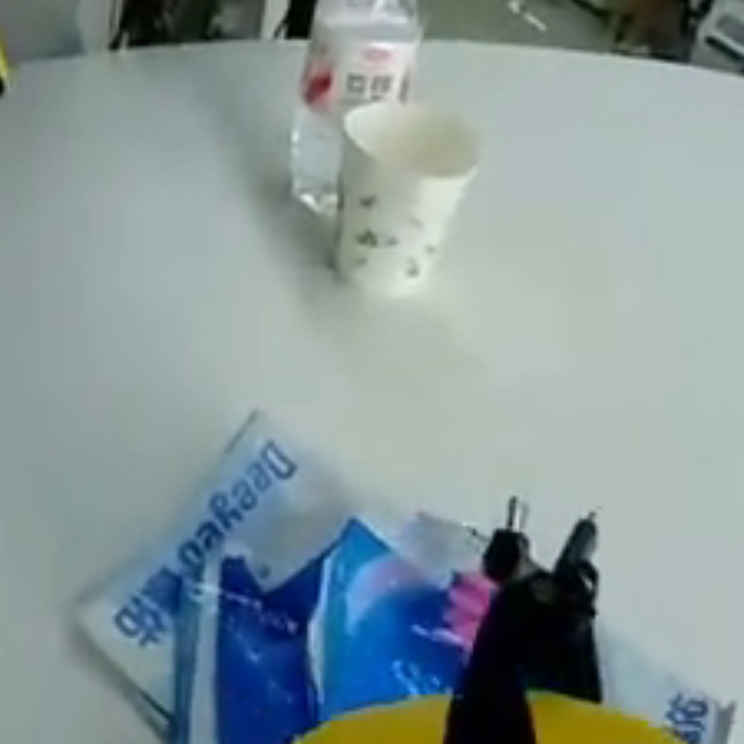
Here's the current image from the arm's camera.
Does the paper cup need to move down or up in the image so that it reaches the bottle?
up
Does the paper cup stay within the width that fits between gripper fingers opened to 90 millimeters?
yep
